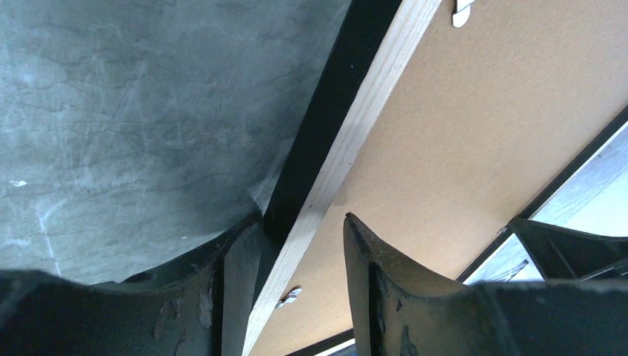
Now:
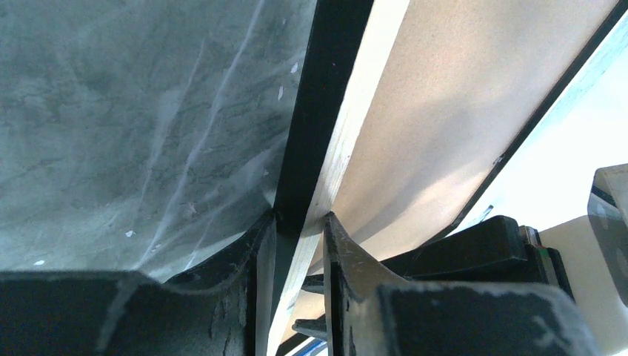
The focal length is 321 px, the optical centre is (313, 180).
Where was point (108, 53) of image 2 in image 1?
[265, 116]
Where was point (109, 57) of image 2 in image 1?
[265, 118]
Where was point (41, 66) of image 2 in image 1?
[232, 122]
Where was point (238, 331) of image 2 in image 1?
on the gripper
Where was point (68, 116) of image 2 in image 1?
[233, 149]
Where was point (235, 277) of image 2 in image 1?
on the gripper
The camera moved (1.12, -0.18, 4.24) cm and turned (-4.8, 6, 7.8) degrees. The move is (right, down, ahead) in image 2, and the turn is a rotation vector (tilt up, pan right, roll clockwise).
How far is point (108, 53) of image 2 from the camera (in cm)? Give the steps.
In image 1: (265, 116)
Lens distortion: small
Corrected for the turn = (265, 116) rotated by (4.8, -6, -7.8) degrees = (218, 96)
Disparity in x = 218 − 108 = 110 px
Pixels from centre = 218 − 313 = -95 px
Depth = (focal length × move right − pixels from centre × move ahead) / disparity = (321 × 1.12 − (-95) × 4.24) / 110 = (359.52 − (-402.8)) / 110 = 762.32 / 110 = 6.9 cm
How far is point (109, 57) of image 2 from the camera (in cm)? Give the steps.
In image 1: (265, 118)
Lens distortion: small
Corrected for the turn = (265, 118) rotated by (4.8, -6, -7.8) degrees = (218, 98)
Disparity in x = 218 − 109 = 109 px
Pixels from centre = 218 − 313 = -95 px
Depth = (focal length × move right − pixels from centre × move ahead) / disparity = (321 × 1.12 − (-95) × 4.24) / 109 = (359.52 − (-402.8)) / 109 = 762.32 / 109 = 7.0 cm
